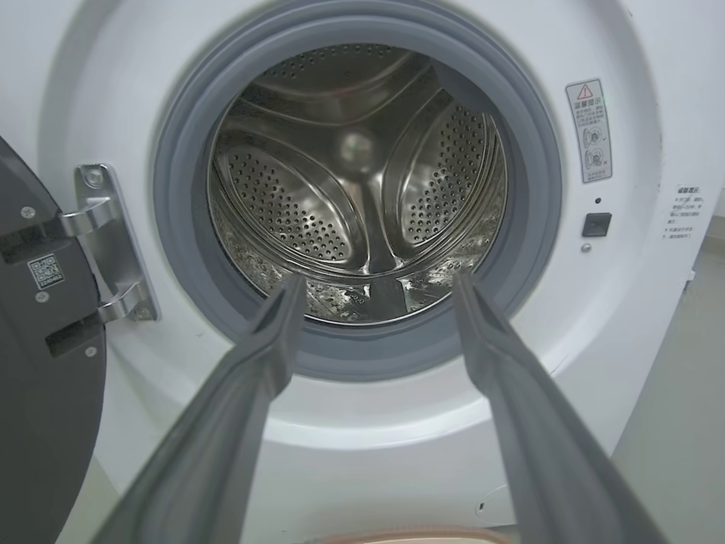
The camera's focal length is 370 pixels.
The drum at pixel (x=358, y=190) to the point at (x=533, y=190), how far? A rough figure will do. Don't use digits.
Nineteen inches.
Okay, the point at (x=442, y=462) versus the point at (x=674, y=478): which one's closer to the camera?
The point at (x=442, y=462).
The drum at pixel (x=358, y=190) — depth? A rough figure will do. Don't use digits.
Twenty-nine inches.
